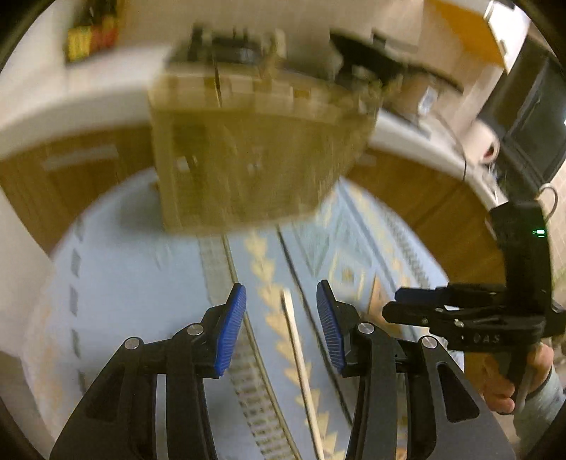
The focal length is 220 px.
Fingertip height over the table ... 0.073 m
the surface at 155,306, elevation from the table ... 0.000 m
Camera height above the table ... 0.194 m
